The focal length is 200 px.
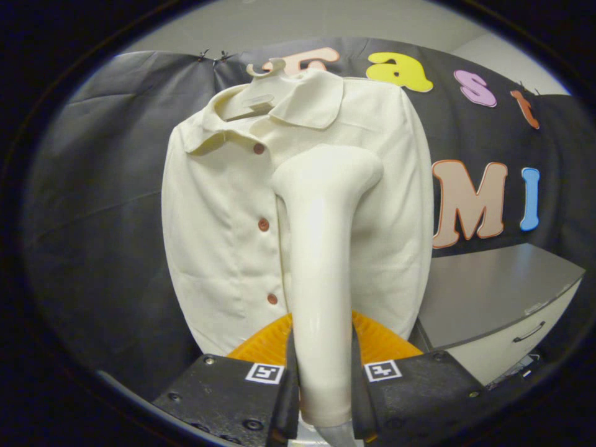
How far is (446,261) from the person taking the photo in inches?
15.86

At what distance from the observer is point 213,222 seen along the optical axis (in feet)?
0.842

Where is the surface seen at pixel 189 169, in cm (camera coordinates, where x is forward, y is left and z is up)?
(26.2, 16.4, 9.2)

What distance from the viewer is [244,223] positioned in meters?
0.242

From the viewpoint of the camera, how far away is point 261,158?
0.736 ft

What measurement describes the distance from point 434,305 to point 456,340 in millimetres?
102

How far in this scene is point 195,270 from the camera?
0.271 metres

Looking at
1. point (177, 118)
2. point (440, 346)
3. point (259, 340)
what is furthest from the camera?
point (177, 118)

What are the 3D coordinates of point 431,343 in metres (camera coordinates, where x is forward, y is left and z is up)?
(0.174, -0.164, -0.177)

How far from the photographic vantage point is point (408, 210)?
0.189 metres

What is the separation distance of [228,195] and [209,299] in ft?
0.589

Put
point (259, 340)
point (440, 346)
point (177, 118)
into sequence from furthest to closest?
point (177, 118) > point (440, 346) > point (259, 340)

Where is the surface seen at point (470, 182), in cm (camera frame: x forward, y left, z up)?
(46.4, -54.3, 16.1)

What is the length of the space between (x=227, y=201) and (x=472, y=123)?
78.9 centimetres

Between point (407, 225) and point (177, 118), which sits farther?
point (177, 118)

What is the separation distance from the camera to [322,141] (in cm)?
20.3

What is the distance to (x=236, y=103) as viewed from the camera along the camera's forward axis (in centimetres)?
25.4

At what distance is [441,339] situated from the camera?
0.569ft

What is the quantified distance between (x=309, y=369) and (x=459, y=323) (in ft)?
0.872

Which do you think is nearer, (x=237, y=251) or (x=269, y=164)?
(x=269, y=164)

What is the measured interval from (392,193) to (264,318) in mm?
237

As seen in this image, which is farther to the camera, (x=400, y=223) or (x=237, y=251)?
(x=237, y=251)

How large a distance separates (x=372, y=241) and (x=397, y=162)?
3.89 inches
